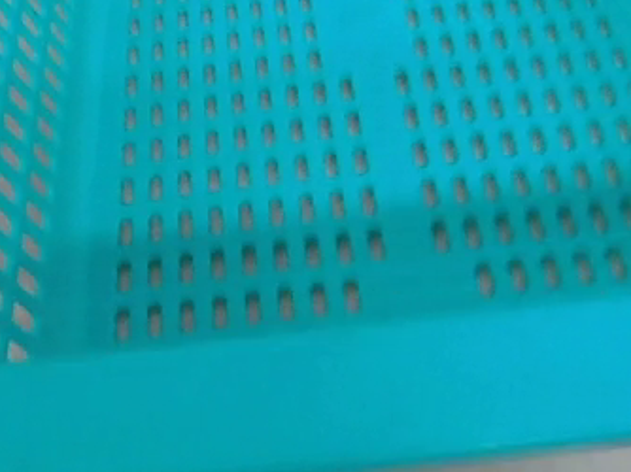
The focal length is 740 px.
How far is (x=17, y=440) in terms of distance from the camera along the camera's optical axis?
7.7 centimetres

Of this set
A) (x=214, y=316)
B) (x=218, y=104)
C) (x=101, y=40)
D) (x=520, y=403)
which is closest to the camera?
(x=520, y=403)

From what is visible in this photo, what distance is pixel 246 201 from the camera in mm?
218

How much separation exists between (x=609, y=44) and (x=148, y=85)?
15.3cm

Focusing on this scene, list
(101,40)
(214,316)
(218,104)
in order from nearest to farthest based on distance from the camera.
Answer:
(214,316) → (218,104) → (101,40)

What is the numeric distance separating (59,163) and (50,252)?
3.2 cm

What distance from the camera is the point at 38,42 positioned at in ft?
0.747

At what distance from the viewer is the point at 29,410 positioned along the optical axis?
7.8cm

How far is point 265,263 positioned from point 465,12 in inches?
4.71

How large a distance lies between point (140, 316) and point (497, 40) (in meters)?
0.149

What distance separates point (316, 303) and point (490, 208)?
0.057m

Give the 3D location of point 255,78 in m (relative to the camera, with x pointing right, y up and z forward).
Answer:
(-0.020, 0.053, 0.246)

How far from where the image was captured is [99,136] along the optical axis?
238mm

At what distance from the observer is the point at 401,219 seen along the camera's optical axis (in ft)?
0.691

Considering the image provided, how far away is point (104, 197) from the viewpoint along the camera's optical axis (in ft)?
0.734

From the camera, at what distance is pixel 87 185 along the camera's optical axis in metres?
0.226

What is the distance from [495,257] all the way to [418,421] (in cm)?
13.4

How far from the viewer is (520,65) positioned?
0.240 m

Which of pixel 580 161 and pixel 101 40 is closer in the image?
pixel 580 161

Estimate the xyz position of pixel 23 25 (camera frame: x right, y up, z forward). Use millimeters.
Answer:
(-89, 64, 221)

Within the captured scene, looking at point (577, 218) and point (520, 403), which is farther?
point (577, 218)

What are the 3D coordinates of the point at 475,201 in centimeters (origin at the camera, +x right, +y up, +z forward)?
(4.6, 1.0, 21.3)
